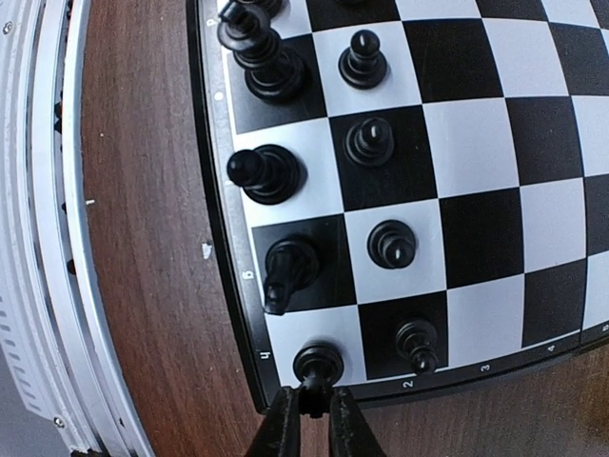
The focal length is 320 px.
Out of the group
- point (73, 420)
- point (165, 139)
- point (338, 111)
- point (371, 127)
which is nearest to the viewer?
point (371, 127)

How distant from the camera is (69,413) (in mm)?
152

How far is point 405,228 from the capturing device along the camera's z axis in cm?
9.8

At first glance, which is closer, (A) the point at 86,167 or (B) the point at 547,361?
(B) the point at 547,361

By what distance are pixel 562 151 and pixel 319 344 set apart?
0.115 metres

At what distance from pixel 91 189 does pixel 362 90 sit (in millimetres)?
131

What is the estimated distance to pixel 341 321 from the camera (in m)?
0.108

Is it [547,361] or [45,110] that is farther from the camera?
[45,110]

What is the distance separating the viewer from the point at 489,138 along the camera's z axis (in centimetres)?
9.5

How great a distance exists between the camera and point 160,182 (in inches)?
5.04

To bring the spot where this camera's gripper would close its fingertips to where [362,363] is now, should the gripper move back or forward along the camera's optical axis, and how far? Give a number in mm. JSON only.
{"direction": "forward", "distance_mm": 18}

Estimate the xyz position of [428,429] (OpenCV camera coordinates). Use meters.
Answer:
(0.057, 0.098, 0.128)

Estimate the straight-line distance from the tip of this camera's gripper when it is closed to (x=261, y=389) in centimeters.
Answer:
3.3

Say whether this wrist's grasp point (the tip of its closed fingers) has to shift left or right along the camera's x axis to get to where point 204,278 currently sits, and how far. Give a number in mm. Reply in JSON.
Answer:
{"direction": "left", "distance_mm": 46}

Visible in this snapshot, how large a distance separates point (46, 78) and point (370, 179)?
18.8 centimetres

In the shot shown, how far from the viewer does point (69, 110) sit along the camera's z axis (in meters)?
0.130

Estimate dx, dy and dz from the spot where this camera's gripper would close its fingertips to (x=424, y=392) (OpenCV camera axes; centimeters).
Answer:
(4.3, 1.0, 1.7)

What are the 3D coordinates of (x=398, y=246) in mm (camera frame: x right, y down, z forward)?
(26, 6, 92)

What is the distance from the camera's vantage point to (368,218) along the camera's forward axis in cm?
10.3

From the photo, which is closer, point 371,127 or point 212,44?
point 371,127

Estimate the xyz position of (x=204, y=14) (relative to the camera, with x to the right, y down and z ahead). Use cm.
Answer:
(-4.0, -8.1, 10.1)

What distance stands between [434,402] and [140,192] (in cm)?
16.3

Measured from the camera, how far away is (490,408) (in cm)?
12.3

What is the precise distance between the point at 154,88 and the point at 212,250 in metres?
0.077

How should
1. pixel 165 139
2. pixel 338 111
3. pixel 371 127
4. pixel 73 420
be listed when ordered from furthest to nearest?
pixel 73 420 → pixel 165 139 → pixel 338 111 → pixel 371 127

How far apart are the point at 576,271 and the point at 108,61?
0.229 m

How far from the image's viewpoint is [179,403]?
0.141m
